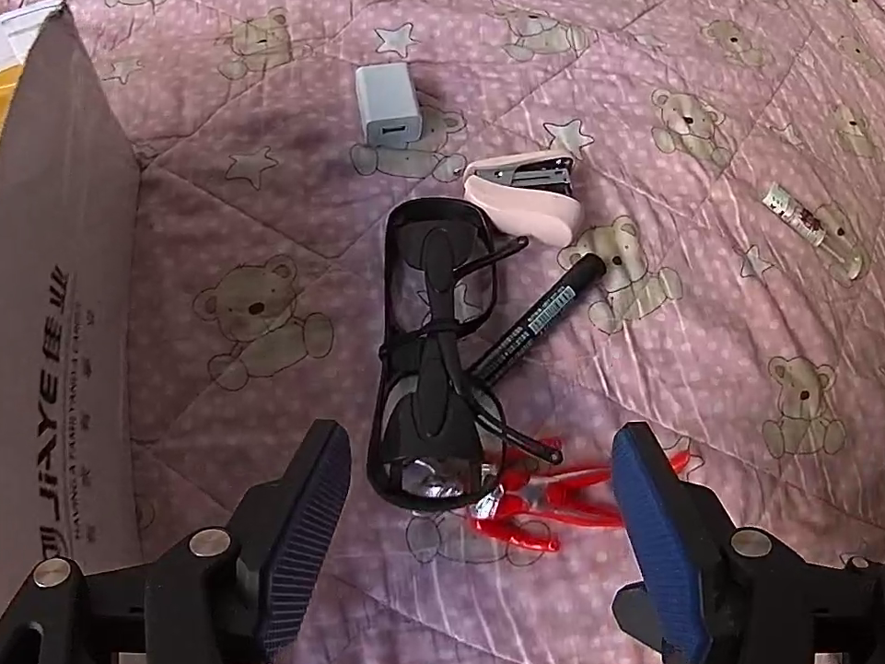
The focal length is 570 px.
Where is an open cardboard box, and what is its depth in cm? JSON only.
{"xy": [46, 308], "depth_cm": 15.1}
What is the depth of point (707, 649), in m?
0.064
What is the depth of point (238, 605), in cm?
6.8
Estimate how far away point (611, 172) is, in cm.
31.0
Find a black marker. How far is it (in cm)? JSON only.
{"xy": [539, 320], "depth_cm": 25.1}
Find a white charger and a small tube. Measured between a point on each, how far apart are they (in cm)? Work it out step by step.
White charger: pixel (386, 103), depth ≈ 28.5 cm
Small tube: pixel (815, 231), depth ≈ 30.9 cm
Gap in the image plane ≈ 26.7 cm
Depth gap = 30.9 - 28.5 = 2.4 cm
Distance = sqrt(gap in the image plane^2 + depth gap^2) = sqrt(26.7^2 + 2.4^2) = 26.8 cm
